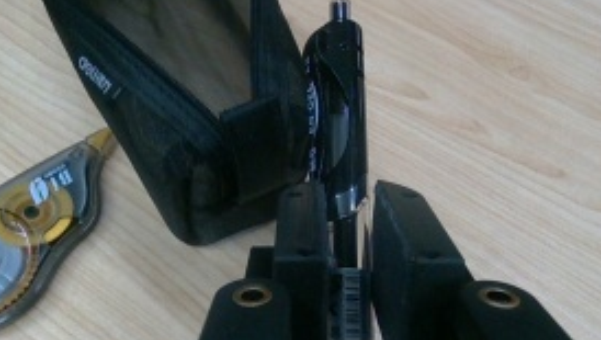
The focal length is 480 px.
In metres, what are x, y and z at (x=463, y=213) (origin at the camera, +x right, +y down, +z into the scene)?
(0.080, 0.022, 0.231)

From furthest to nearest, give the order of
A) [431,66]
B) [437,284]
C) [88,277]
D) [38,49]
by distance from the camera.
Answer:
[431,66], [38,49], [88,277], [437,284]

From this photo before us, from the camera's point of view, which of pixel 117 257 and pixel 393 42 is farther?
pixel 393 42

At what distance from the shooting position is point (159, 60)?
0.261 meters

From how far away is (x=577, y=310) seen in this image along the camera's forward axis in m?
0.209

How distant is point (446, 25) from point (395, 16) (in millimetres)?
33

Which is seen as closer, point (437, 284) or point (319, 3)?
point (437, 284)

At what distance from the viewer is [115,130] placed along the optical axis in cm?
17.2

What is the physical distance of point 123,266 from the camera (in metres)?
0.195

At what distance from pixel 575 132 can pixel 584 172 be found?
0.091 ft

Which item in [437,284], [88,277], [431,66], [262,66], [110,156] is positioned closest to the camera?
[437,284]

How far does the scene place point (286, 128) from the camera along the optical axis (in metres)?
0.150

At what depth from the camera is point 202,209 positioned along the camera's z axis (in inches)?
7.01

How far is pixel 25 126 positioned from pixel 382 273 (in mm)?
205

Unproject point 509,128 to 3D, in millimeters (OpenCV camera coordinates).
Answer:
(117, -23, 267)

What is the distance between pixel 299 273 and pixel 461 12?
0.956ft

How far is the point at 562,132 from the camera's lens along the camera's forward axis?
271 mm

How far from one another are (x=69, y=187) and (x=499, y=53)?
0.256 m

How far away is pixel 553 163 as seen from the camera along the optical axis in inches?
10.11

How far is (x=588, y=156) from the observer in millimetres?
263

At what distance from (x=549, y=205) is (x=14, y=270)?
244 millimetres

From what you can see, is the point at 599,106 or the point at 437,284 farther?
the point at 599,106

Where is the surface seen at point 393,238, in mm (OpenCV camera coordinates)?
(17, 12, 85)
